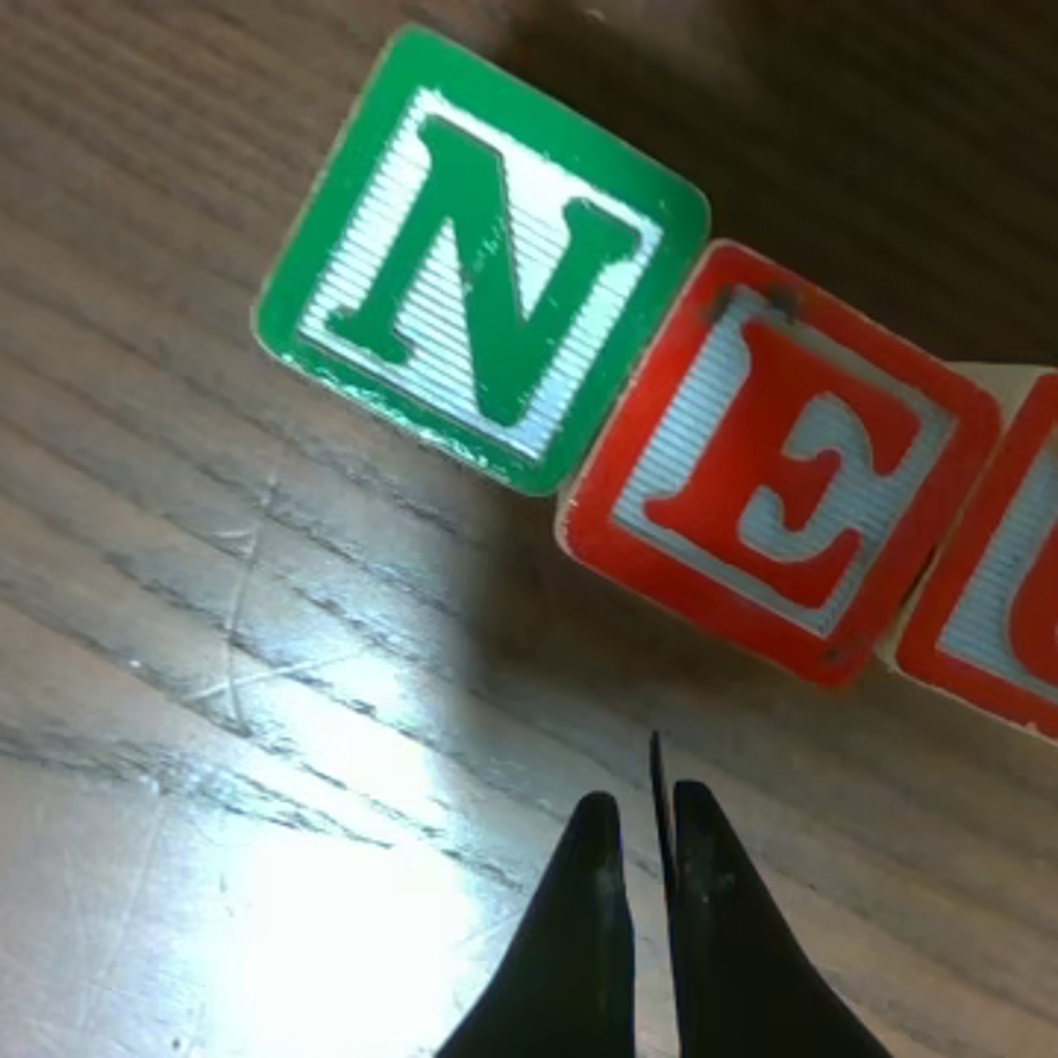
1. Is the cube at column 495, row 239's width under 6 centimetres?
Yes.
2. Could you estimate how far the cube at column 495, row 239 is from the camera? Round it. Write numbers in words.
Eight centimetres.
